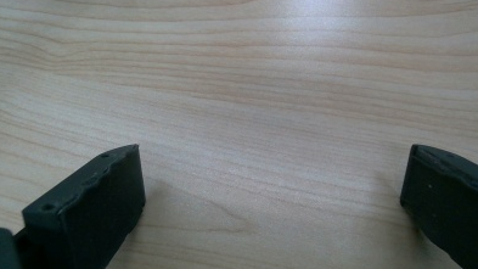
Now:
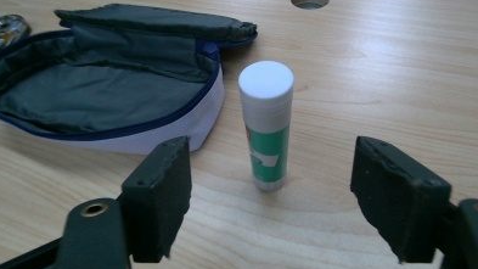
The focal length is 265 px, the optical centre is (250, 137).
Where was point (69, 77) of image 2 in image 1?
out of view
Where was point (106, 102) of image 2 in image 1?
out of view
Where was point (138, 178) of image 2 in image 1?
on the gripper
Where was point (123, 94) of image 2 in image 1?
out of view
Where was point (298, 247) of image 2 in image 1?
[126, 24]
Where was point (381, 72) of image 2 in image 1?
out of view
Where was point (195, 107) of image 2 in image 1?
out of view
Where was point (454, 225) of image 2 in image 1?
on the gripper
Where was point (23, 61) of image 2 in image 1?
out of view
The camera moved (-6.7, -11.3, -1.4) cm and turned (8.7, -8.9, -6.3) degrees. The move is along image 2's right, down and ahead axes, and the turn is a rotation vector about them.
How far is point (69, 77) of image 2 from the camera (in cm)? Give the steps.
Match in image 1: out of view, so can't triangulate
Depth ≈ 27.5 cm
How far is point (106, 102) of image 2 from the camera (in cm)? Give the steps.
Match in image 1: out of view, so can't triangulate
Depth ≈ 24.8 cm
